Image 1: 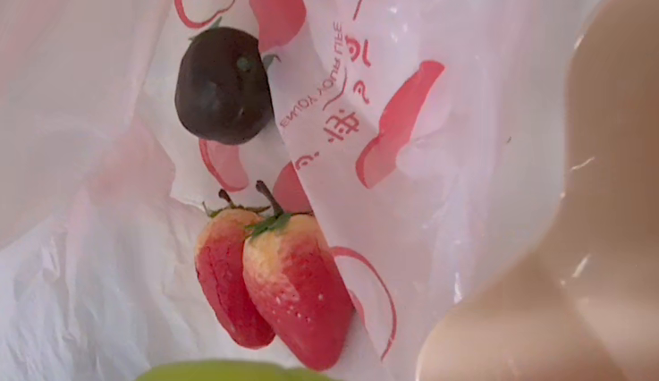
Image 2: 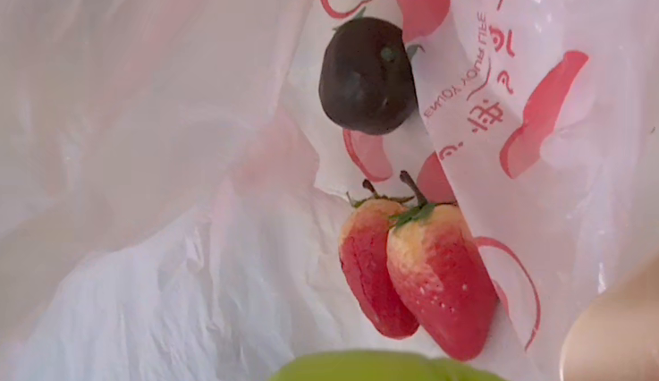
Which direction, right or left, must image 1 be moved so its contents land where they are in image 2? Right
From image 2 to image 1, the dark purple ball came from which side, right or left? Right
